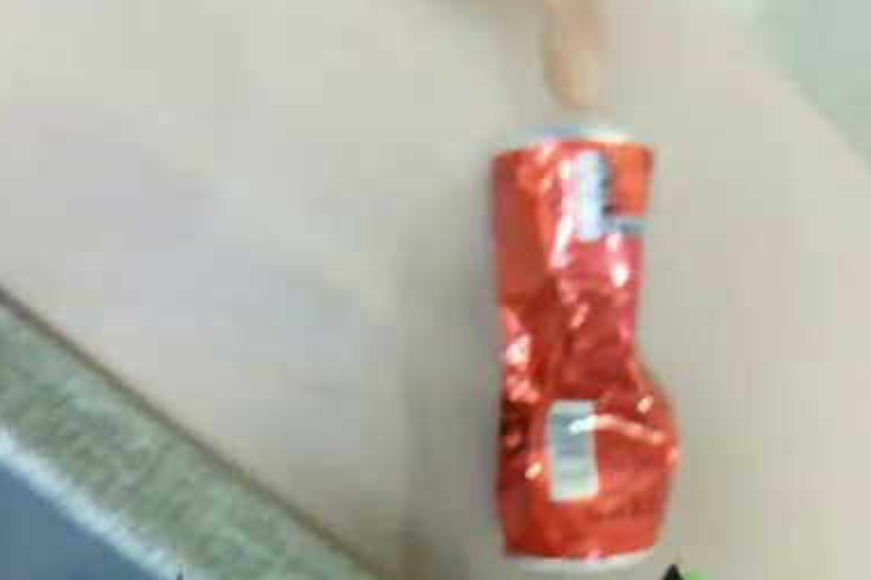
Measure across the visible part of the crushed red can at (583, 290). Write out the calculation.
Actual span ≈ 12.5 cm
Edges: (580, 129), (589, 567)
Span in the image = √((589 - 580)² + (567 - 129)²) = 438 px
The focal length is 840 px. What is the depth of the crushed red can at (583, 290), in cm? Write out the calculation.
Depth = focal length × actual span / span in the image = 840 × 12.5 / 438 = 24.0 cm
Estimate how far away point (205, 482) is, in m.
0.258
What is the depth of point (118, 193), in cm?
27.4
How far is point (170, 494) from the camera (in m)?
0.239
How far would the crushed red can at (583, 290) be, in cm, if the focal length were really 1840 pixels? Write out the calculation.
Depth = focal length × actual span / span in the image = 1840 × 12.5 / 438 = 52.5 cm
